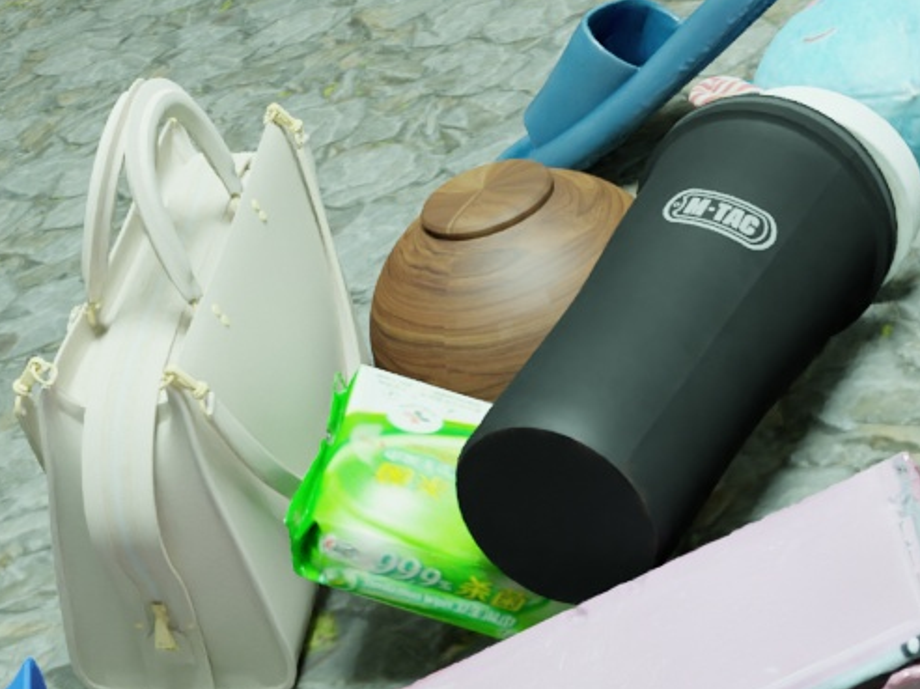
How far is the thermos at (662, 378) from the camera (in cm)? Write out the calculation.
Edges: (848, 99), (514, 581)
True size across the view ≈ 21.0 cm
Size in pixels = sqrt((848 - 514)^2 + (581 - 99)^2) = 586 px
Focal length ≈ 1710 px
Distance = focal length * true size / size in pixels = 1710 * 21.0 / 586 = 61.3 cm
